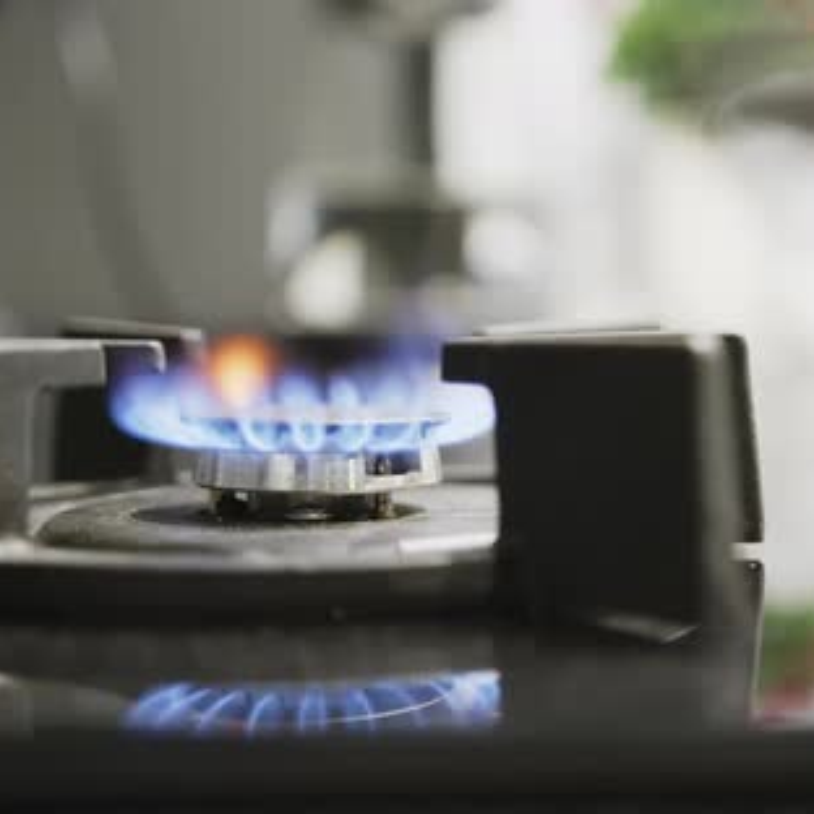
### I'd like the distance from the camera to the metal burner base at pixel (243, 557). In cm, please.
46.1cm

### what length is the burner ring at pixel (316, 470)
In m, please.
0.052m

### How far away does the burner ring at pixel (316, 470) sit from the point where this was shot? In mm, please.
510mm

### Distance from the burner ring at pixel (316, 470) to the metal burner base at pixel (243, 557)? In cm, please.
5.2cm

